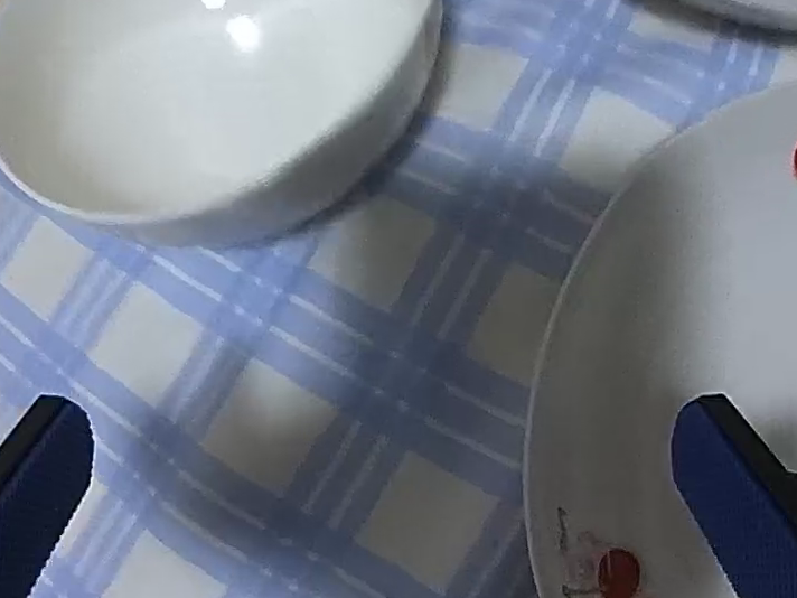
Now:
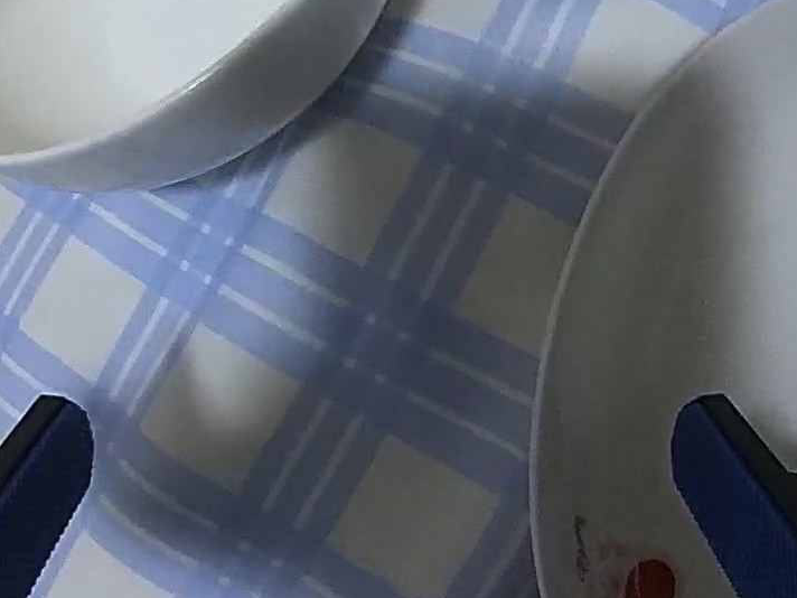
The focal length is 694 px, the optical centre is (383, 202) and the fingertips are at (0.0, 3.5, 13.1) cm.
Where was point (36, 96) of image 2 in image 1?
[115, 161]
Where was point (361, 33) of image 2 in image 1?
[396, 128]
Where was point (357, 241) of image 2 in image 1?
[384, 293]
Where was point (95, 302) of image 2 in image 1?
[158, 338]
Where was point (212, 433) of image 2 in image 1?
[262, 448]
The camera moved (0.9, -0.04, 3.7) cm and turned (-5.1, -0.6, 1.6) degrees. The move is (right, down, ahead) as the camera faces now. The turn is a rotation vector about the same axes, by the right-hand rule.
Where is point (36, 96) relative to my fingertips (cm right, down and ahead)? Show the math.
In image 1: (115, 161)
Lens distortion: too large to triangulate
Estimated depth ≈ 17.3 cm
Right of the camera ≈ -9.6 cm
Down from the camera ≈ -2.9 cm
From the fingertips = (right, down, depth) - fingertips = (-9.6, -2.9, 17.3) - (0.0, 3.5, 13.1) = (-9.6, -6.4, 4.2) cm
Would closing now pinch that exact spot? no
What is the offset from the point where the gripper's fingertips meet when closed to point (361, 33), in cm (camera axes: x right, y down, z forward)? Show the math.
In image 1: (396, 128)
Lens distortion: small
Corrected for the turn = (396, 128) rotated by (5.1, 0.6, -1.6) degrees = (401, 64)
Shift in x = 401 - 361 = 40 px
Pixels from centre = 401 - 383 = 18 px
Depth = (focal length * move right - pixels from centre * move ahead) / shift = (694 * 0.9 - 18 * 3.7) / 40 = (624.6 - 66.6) / 40 = 558 / 40 = 13.9 cm
Right of the camera = (x - centre x) * depth / focal length = (361 - 383) * 13.9 / 694 = -0.4 cm
Down from the camera = (y - centre y) * depth / focal length = (33 - 202) * 13.9 / 694 = -3.4 cm
From the fingertips = (right, down, depth) - fingertips = (-0.4, -3.4, 13.9) - (0.0, 3.5, 13.1) = (-0.4, -6.9, 0.8) cm
Would closing now pinch that exact spot? no
